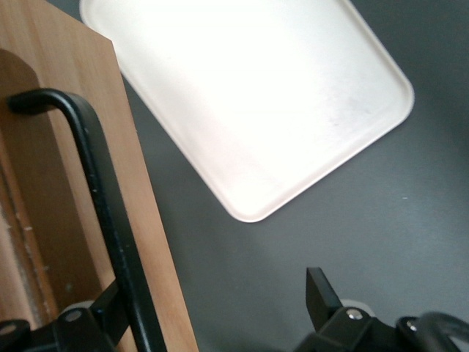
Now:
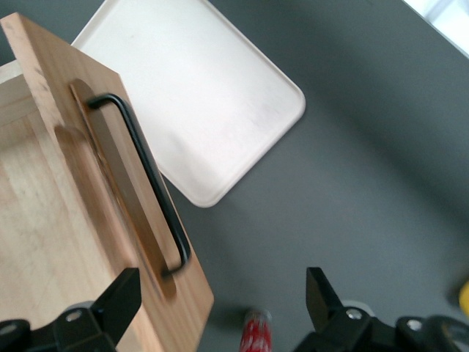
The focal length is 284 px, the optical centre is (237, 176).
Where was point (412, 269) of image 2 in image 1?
out of view
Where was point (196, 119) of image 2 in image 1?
[252, 106]
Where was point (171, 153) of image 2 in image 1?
[212, 146]
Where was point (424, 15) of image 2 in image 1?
out of view
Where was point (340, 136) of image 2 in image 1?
[451, 157]
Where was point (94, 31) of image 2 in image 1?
out of view
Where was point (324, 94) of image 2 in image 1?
[441, 95]
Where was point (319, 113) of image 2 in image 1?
[427, 121]
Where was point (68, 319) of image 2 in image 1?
on the gripper
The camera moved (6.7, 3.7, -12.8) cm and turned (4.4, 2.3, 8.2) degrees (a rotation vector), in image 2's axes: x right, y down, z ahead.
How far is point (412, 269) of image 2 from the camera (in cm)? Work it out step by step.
Match in image 1: out of view, so can't triangulate
Depth by eye ≈ 49.1 cm
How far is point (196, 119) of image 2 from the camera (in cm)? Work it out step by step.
Match in image 1: (252, 106)
Lens distortion: small
Corrected for the turn = (252, 106) rotated by (-4.4, -2.3, -8.2) degrees = (232, 128)
Shift in x = 232 − 196 = 36 px
Pixels from centre = 232 − 237 = -5 px
Depth = (focal length × move right − pixels from centre × move ahead) ÷ shift = (284 × 6.7 − (-5) × (-12.8)) ÷ 36 = (1902.8 − 64) ÷ 36 = 1838.8 ÷ 36 = 51.1 cm
